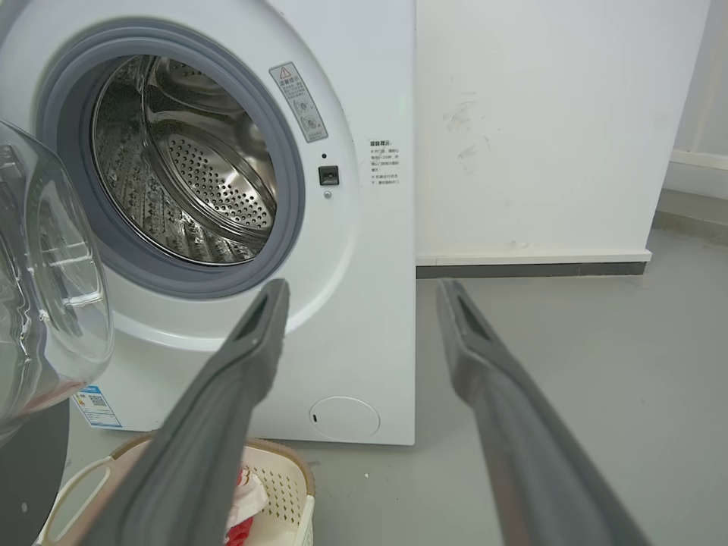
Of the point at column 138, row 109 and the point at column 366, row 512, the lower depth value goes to the point at column 366, row 512.
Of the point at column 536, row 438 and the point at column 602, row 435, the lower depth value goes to the point at column 536, row 438.
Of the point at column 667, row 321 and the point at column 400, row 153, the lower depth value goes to the point at column 400, row 153.
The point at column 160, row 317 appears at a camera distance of 56.1 centimetres.
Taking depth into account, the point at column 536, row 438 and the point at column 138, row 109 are 94.0 centimetres apart.
